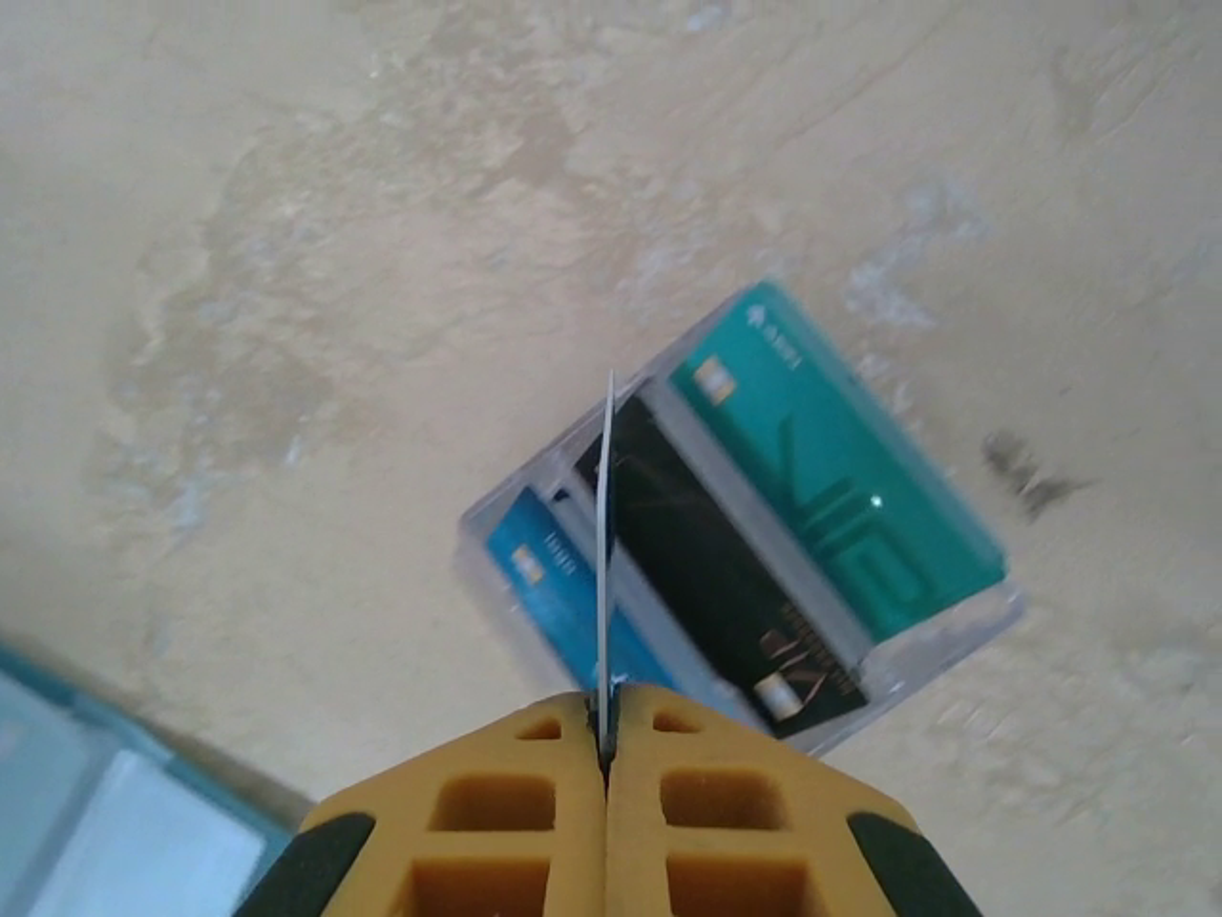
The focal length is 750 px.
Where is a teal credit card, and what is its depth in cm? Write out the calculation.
Location: (860, 495)
Endpoints: (720, 320), (948, 606)
Apparent size = sqrt((948 - 720)**2 + (606 - 320)**2) = 366 px
Actual size ~ 8.7 cm
Depth = focal length * actual size / apparent size = 750 * 8.7 / 366 = 17.8 cm
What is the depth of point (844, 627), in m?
0.18
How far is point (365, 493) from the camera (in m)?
0.26
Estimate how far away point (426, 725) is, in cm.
24.2
